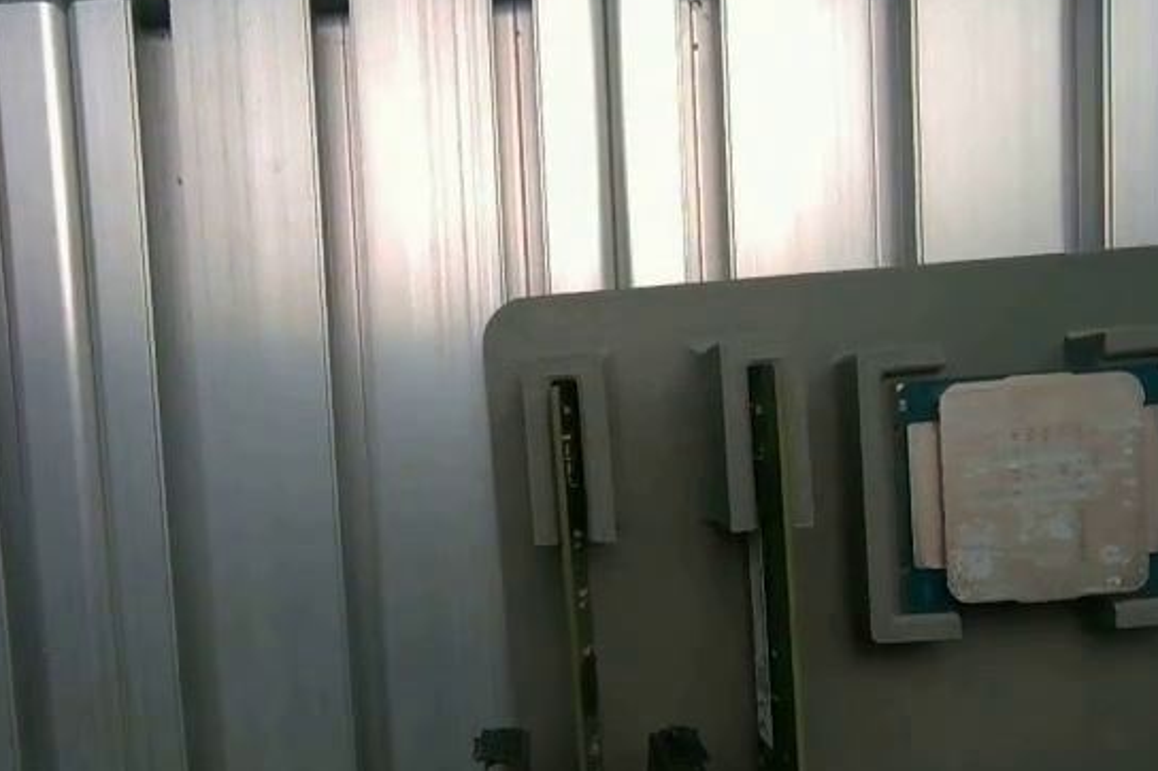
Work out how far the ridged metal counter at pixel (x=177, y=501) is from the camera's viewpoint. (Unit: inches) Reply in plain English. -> The ridged metal counter at pixel (x=177, y=501) has a depth from the camera of 7.5 in.
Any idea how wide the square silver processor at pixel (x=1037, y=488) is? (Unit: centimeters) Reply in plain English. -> The square silver processor at pixel (x=1037, y=488) is approximately 3.8 cm in width.
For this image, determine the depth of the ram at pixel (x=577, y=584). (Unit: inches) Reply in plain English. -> Seen from the camera, the ram at pixel (x=577, y=584) lies at a depth of 6.4 in.
